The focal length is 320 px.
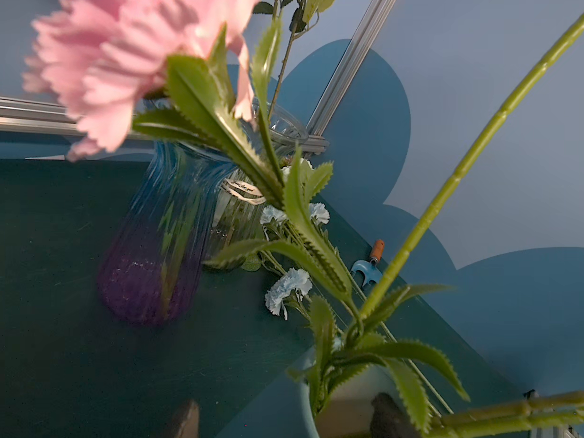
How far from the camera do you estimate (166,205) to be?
0.27 metres

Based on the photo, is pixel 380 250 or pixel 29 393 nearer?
pixel 29 393

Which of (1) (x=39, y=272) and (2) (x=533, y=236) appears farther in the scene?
(2) (x=533, y=236)

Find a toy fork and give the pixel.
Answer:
(366, 268)

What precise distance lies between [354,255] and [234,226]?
13.03 inches

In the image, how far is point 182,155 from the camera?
0.24 meters

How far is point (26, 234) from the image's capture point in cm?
34.0

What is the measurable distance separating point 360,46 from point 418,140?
0.23 metres

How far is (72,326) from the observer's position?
0.978ft

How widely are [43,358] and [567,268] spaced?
30.33 inches

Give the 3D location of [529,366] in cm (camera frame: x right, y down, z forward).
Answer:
(46.4, 26.9, 62.9)

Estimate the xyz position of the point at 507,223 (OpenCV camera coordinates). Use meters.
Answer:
(0.412, 0.009, 0.615)

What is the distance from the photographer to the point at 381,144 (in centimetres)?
72.7

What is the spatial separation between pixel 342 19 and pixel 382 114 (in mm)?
201

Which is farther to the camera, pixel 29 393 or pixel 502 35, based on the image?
pixel 502 35

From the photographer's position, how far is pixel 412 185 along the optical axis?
27.66 inches

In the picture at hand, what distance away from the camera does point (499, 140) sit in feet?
1.97

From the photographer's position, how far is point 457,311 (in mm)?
689
